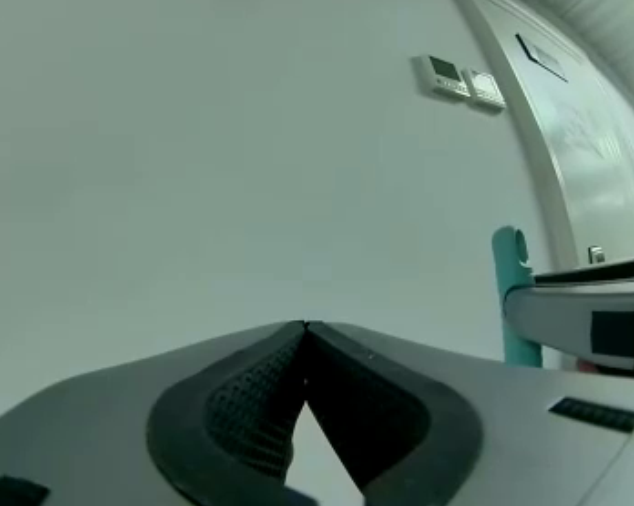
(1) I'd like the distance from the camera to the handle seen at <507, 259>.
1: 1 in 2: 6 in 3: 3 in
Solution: 2
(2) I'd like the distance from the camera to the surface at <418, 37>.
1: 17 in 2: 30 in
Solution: 1
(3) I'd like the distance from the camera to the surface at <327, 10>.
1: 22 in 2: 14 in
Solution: 2
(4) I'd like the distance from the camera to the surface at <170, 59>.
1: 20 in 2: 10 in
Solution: 2
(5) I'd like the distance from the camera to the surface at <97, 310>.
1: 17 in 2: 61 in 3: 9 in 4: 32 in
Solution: 3
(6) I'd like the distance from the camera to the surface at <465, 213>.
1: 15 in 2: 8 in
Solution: 1
